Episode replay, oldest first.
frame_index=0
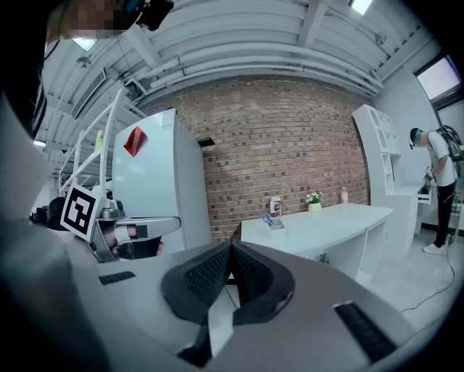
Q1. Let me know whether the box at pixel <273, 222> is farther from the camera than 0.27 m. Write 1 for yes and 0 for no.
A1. 1

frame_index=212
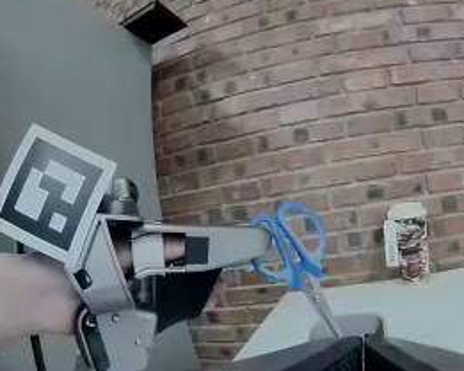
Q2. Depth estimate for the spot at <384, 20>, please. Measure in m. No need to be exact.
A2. 0.57

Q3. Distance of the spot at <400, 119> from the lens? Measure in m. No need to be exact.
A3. 0.55

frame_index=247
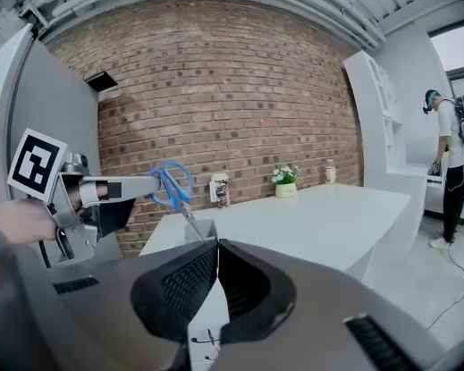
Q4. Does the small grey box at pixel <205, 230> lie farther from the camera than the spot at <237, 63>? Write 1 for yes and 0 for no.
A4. 0

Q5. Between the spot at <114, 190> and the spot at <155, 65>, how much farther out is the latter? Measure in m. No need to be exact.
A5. 0.42

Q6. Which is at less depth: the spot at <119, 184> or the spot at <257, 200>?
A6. spot at <119, 184>

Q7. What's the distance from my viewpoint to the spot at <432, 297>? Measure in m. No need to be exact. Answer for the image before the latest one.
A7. 0.39

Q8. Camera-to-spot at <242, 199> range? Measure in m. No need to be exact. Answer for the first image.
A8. 1.04

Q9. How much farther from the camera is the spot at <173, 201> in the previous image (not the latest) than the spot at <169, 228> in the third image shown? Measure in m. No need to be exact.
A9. 0.33

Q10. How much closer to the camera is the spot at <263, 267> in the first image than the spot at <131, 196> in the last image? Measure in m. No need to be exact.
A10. 0.08

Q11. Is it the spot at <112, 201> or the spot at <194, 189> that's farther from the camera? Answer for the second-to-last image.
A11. spot at <194, 189>

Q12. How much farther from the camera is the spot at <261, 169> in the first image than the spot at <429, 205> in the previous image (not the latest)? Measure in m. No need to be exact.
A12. 0.51

